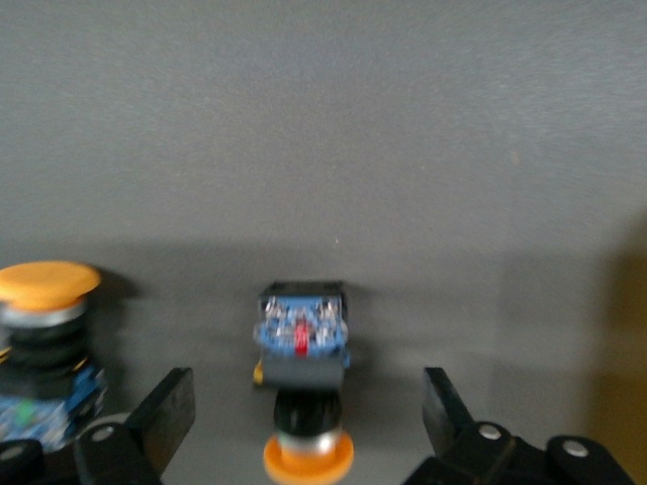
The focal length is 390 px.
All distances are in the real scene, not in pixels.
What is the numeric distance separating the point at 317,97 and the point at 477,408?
160 mm

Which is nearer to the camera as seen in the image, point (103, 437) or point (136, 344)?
point (103, 437)

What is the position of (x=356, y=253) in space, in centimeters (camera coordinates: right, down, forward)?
(1.4, 0.4, 17.7)

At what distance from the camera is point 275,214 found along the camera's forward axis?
176 millimetres

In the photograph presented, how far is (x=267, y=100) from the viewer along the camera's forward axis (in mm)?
168

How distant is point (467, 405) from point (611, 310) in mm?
76

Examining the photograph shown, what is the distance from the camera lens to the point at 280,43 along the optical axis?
164 mm

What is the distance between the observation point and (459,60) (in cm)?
16.1

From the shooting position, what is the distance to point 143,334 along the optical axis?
0.619 feet

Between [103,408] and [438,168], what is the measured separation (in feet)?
0.657

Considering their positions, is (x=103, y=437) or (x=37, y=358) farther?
(x=37, y=358)

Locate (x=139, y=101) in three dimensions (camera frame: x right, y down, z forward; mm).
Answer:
(-82, -63, 171)

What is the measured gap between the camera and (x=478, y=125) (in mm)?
164

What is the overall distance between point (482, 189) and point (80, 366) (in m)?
0.197

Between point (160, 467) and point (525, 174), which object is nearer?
point (160, 467)

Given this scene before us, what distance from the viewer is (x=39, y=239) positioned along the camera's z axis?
184mm

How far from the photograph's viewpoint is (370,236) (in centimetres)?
17.5

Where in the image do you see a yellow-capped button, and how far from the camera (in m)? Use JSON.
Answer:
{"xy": [303, 390], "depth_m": 0.163}
